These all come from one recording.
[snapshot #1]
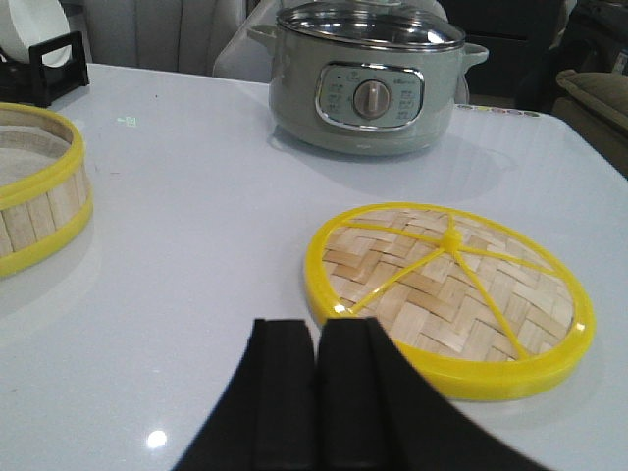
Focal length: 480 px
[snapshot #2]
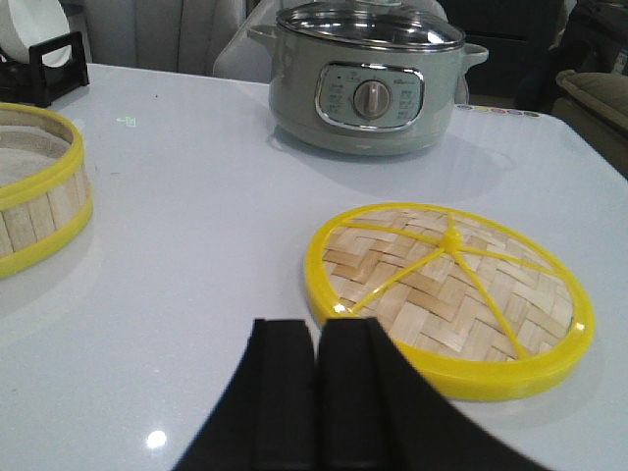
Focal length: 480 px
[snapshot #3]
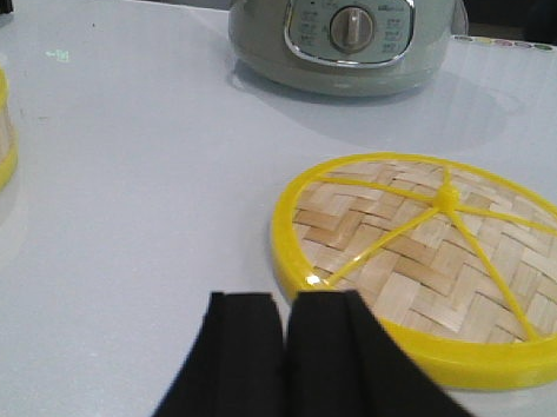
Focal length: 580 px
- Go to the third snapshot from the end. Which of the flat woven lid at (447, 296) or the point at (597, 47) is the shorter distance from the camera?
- the flat woven lid at (447, 296)
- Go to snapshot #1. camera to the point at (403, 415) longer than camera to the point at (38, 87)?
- no
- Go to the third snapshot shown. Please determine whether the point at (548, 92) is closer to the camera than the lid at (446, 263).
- no
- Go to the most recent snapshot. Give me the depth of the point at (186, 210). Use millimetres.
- 420 millimetres
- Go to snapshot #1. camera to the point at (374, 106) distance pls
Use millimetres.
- 537 millimetres
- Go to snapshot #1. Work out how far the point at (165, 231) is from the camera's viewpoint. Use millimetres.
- 433 millimetres
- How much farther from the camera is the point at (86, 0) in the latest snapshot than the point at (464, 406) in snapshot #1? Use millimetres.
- 509 millimetres
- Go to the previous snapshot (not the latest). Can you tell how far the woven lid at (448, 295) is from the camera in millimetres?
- 339 millimetres
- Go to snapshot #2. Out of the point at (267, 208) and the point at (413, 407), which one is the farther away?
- the point at (267, 208)
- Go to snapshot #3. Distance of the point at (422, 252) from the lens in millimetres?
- 346 millimetres
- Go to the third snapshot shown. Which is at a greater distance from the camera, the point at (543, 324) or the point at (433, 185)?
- the point at (433, 185)
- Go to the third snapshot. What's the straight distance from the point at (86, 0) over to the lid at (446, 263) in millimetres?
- 679 millimetres
